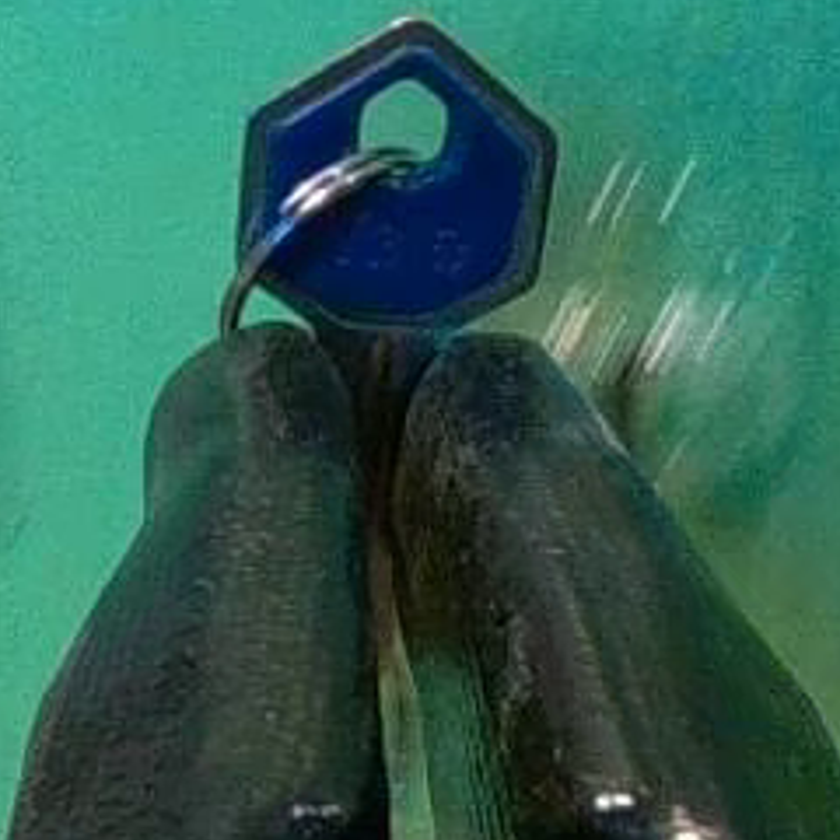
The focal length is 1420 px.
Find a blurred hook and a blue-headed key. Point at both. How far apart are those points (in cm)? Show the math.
Blurred hook: pixel (687, 337), depth ≈ 11.7 cm
Blue-headed key: pixel (400, 201), depth ≈ 9.7 cm
Offset in the image plane ≈ 2.7 cm
Depth offset = 11.7 - 9.7 = 2.0 cm
Distance = √(offset in the image plane² + depth offset²) = √(2.7² + 2.0²) = 3.4 cm
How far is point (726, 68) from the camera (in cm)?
11.1
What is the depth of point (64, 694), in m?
0.068
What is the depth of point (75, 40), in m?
0.139
